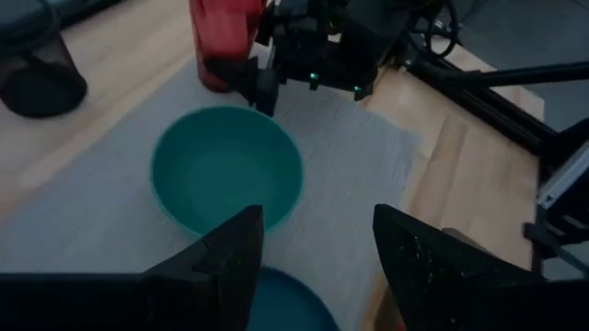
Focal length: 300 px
Tell me how far into the scene the spot at pixel (121, 159) sits, measured from the camera.
33.9 cm
Depth difference? the spot at pixel (295, 204) vs. the spot at pixel (390, 236).
20.6 cm
What is the distance between the camera and the spot at pixel (167, 158)?
29.9 cm
how far away is the spot at pixel (323, 64) from the camera in this shot
36.0 cm
how far is it the spot at pixel (323, 64) to the spot at pixel (295, 204)
17.6 cm
